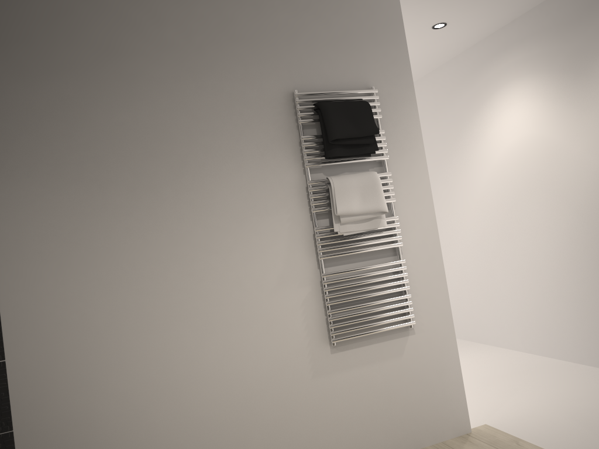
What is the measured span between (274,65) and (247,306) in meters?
1.20

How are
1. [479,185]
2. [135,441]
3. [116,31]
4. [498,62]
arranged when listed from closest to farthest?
1. [135,441]
2. [116,31]
3. [498,62]
4. [479,185]

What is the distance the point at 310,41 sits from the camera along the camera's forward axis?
271cm

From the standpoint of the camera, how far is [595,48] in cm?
326

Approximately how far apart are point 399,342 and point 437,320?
26 cm

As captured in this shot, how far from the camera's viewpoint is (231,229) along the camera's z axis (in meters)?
2.46

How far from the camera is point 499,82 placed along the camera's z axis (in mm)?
4061

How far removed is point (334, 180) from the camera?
258 cm

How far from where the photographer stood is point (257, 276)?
2.48 metres

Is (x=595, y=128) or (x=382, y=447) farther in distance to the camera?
(x=595, y=128)

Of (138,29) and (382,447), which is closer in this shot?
(138,29)

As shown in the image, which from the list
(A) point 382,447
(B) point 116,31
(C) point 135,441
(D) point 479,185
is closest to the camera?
(C) point 135,441

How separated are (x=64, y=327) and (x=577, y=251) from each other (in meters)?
3.22

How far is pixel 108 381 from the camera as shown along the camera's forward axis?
2211mm

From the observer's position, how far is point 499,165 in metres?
4.16

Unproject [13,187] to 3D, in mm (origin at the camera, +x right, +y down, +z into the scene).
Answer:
(-1199, -84, 2171)

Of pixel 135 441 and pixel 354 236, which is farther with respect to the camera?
pixel 354 236

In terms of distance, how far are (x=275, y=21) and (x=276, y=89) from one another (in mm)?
358

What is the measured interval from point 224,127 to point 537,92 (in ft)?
8.01

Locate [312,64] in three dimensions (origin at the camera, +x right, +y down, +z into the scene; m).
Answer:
(0.07, -0.75, 2.70)

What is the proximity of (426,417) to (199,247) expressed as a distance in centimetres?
147

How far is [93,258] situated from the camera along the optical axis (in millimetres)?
2245

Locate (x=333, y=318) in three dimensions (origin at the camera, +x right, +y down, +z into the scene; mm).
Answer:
(167, 545, 2533)
